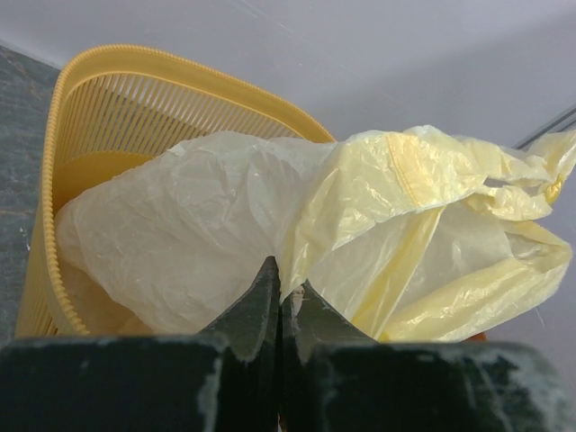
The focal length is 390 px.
Q: distance from camera to the surface at (333,76)? Measure in cm.
A: Approx. 72cm.
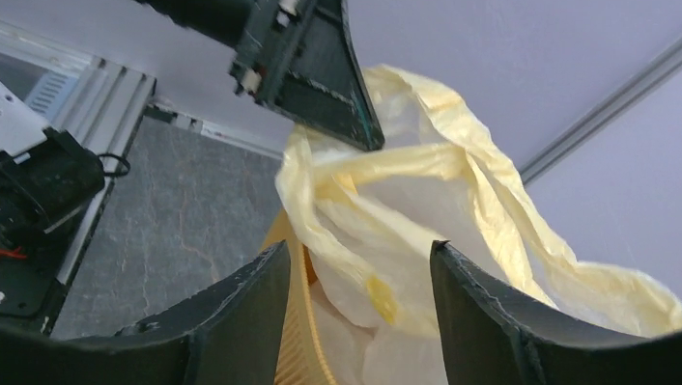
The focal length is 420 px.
Q: distance from camera to the bin wall seen at (294,356)? Measure in cm.
A: Approx. 27cm.
